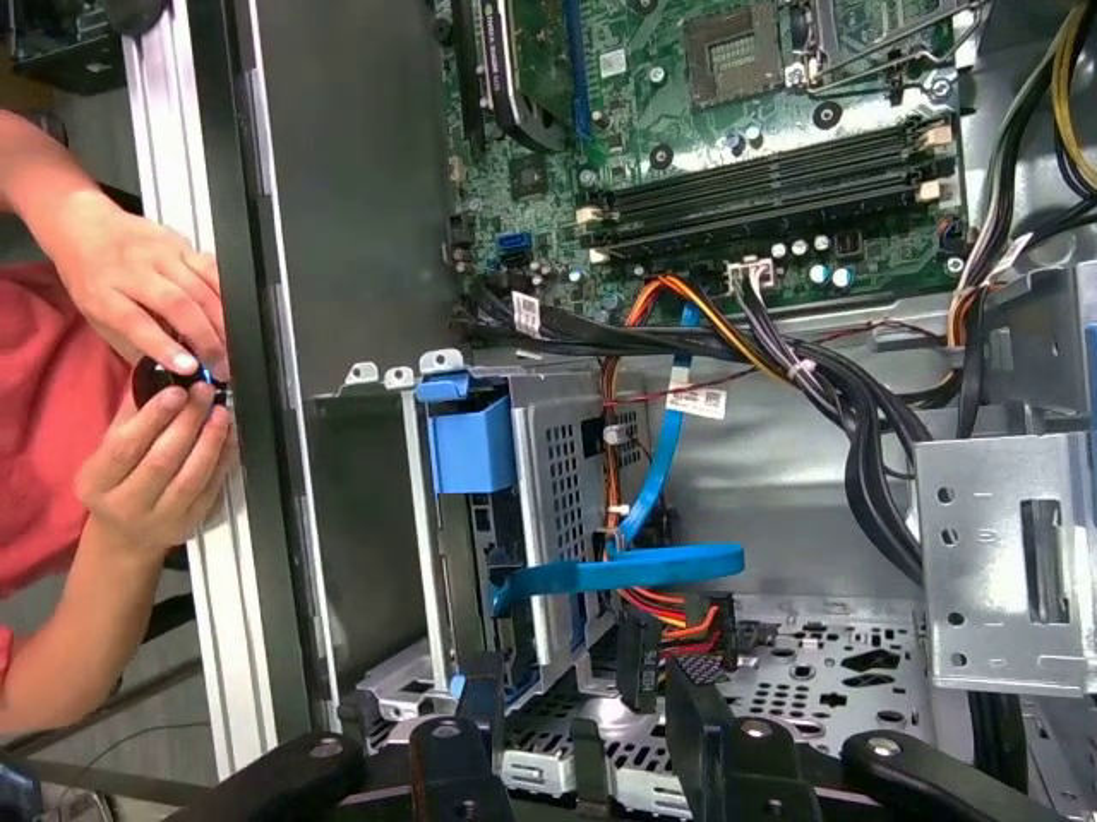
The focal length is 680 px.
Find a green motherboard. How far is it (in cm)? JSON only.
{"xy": [691, 89], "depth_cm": 32.0}
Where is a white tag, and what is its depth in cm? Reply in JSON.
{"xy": [611, 64], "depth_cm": 33.7}
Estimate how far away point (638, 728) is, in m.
0.22
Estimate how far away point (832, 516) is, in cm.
32.5
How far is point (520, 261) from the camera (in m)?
0.36
